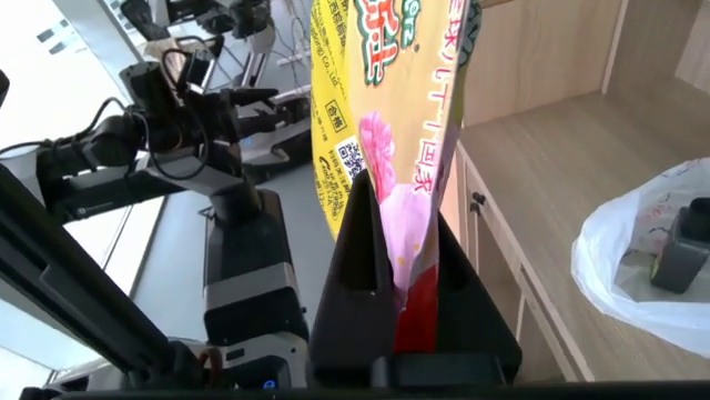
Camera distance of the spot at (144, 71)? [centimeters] Roughly 48.1 centimetres.
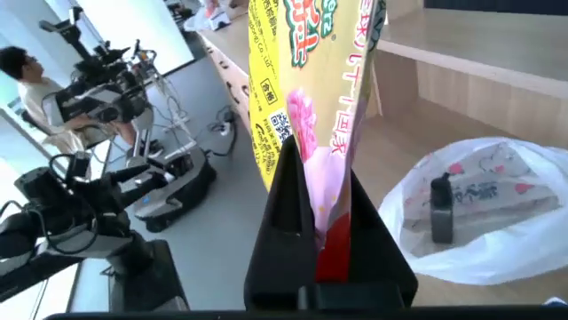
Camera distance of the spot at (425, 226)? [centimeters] Roughly 56.4 centimetres.
